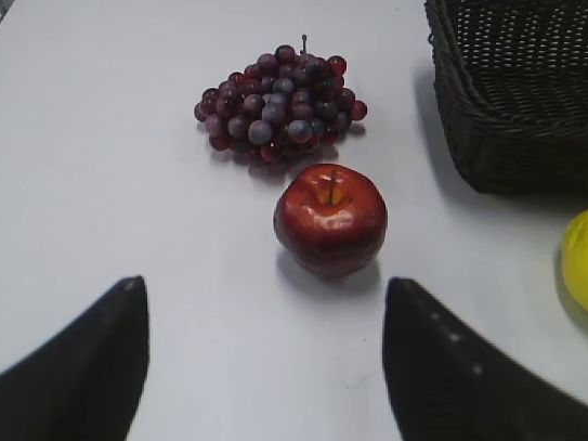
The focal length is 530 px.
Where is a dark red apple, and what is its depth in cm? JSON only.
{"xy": [330, 218], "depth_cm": 31.5}
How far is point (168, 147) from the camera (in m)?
0.457
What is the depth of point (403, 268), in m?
0.376
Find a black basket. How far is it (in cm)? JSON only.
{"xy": [470, 103], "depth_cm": 35.5}
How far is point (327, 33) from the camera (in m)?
0.567
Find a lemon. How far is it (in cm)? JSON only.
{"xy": [583, 258], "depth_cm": 33.4}
